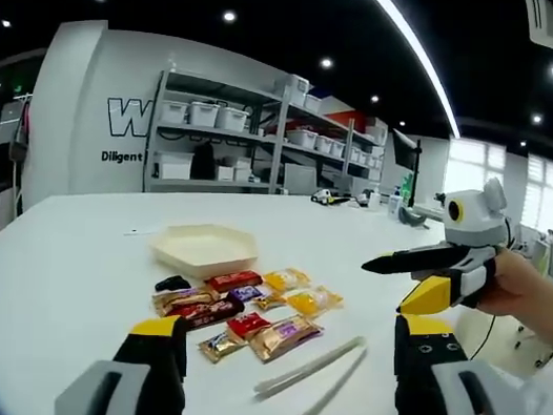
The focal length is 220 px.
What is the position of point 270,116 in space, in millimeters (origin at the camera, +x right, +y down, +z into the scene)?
(-100, -1383, 3163)

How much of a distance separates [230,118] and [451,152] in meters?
4.718

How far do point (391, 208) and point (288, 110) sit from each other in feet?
7.415

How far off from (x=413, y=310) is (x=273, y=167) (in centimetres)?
257.5

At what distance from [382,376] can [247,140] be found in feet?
9.140

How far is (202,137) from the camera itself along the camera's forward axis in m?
2.601

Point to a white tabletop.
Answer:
[43, 274]

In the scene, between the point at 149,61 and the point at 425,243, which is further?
the point at 149,61

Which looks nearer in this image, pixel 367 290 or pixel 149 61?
pixel 367 290

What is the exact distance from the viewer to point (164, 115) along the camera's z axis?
186.3cm

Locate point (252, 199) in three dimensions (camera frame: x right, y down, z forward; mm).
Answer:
(-124, -44, 1160)

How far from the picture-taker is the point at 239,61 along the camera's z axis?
2.723 m

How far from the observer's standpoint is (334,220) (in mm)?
915

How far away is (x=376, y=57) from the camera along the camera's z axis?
254.2 cm

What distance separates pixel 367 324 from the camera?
0.825 ft

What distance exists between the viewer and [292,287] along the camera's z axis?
327mm

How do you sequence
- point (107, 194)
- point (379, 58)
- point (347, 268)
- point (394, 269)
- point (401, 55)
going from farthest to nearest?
point (379, 58) → point (401, 55) → point (107, 194) → point (347, 268) → point (394, 269)

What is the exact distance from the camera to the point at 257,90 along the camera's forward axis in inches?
94.34
